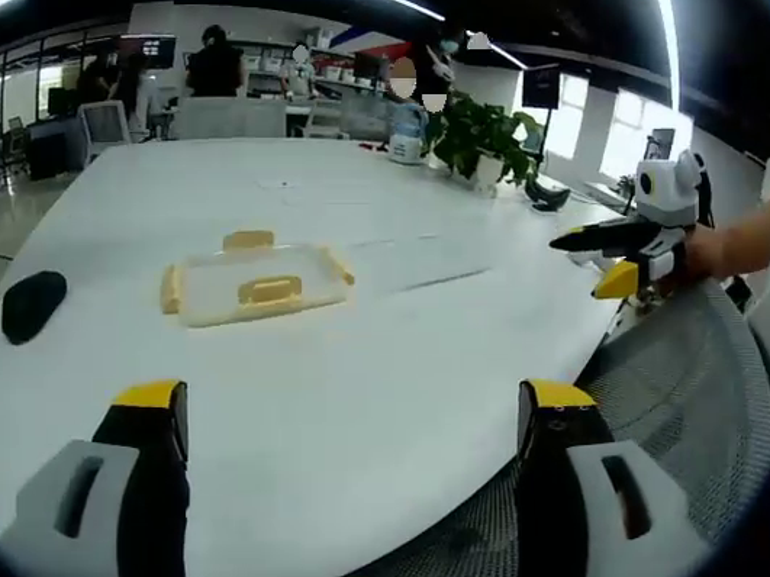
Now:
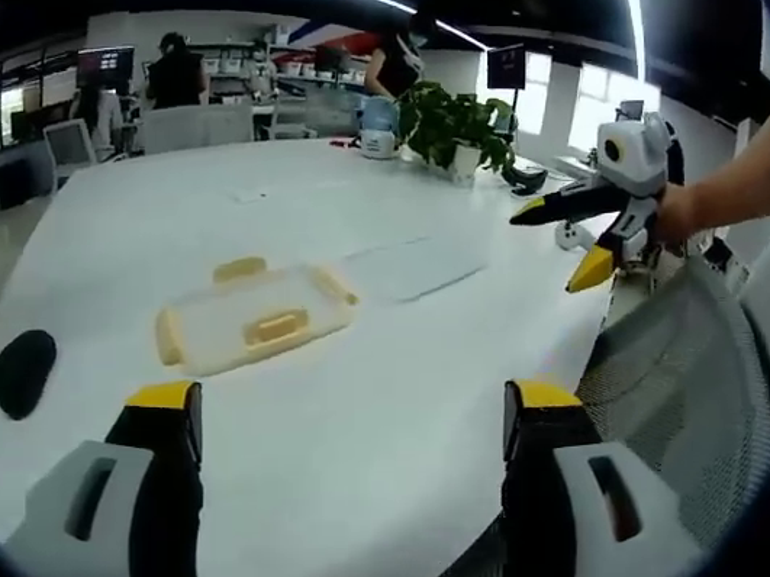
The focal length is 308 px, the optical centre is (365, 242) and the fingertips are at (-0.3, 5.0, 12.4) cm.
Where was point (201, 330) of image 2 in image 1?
[201, 287]
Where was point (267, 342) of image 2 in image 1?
[261, 303]
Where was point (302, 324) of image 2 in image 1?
[296, 291]
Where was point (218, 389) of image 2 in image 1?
[211, 341]
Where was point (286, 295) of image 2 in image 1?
[287, 267]
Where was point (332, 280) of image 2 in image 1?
[332, 259]
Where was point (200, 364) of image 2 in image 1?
[196, 316]
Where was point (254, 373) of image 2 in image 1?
[244, 329]
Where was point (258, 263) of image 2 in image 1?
[267, 236]
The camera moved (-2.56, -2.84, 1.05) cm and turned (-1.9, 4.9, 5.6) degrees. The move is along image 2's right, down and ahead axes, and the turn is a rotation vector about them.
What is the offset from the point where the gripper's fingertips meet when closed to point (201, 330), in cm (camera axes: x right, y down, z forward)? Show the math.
Match in image 1: (201, 287)
Lens distortion: too large to triangulate
Estimated depth ~ 25.2 cm
Right of the camera ~ -15.4 cm
Down from the camera ~ 8.3 cm
From the fingertips = (right, down, depth) - fingertips = (-15.4, 8.3, 25.2) - (-0.3, 5.0, 12.4) = (-15.1, 3.3, 12.8) cm
Between the fingers? no
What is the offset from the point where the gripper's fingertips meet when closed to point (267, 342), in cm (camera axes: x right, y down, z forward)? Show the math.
Match in image 1: (261, 303)
Lens distortion: too large to triangulate
Estimated depth ~ 23.9 cm
Right of the camera ~ -8.2 cm
Down from the camera ~ 8.4 cm
From the fingertips = (right, down, depth) - fingertips = (-8.2, 8.4, 23.9) - (-0.3, 5.0, 12.4) = (-7.9, 3.4, 11.5) cm
Between the fingers? no
